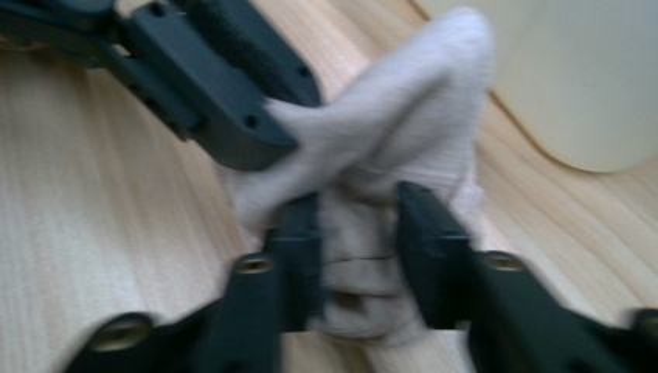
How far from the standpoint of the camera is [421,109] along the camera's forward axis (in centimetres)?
8.9

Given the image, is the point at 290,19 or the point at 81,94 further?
the point at 290,19

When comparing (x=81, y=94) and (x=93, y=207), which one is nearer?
(x=93, y=207)

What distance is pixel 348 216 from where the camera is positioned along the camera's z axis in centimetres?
8.8

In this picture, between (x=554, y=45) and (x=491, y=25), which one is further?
(x=491, y=25)

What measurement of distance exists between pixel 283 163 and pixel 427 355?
7.2 cm

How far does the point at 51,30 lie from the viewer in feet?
0.202

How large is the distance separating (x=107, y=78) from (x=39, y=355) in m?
0.112

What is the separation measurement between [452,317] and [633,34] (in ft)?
0.314

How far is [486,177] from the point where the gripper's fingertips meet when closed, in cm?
6.0

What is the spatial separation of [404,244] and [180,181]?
90 mm

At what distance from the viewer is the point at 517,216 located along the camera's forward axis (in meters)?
0.128

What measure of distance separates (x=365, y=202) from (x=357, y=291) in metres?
0.023

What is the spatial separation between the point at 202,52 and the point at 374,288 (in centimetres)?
6.8

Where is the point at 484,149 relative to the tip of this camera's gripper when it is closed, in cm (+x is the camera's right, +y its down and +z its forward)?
(5.7, -2.2, 2.9)

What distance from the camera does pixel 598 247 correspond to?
123 mm

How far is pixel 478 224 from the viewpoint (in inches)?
4.54

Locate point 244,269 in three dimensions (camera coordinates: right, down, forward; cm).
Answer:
(-1.5, 1.5, 6.1)

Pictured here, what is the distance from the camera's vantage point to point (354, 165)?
0.282ft

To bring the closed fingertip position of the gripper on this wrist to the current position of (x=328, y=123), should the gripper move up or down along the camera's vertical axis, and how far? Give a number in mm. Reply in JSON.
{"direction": "up", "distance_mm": 21}

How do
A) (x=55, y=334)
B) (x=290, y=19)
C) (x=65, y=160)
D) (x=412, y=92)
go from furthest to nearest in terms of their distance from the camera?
(x=290, y=19)
(x=65, y=160)
(x=55, y=334)
(x=412, y=92)

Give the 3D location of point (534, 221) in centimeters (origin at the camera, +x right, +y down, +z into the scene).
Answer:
(7.8, 1.3, 12.7)

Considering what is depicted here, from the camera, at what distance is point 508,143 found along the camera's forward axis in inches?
5.66

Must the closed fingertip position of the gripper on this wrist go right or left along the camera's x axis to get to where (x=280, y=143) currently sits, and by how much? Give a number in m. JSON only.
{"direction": "left", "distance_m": 0.019}

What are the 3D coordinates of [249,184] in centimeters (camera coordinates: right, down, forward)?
(-2.0, -0.1, 8.6)

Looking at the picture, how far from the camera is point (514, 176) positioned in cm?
13.6

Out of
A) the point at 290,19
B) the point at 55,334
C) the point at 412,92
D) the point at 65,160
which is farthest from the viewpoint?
the point at 290,19
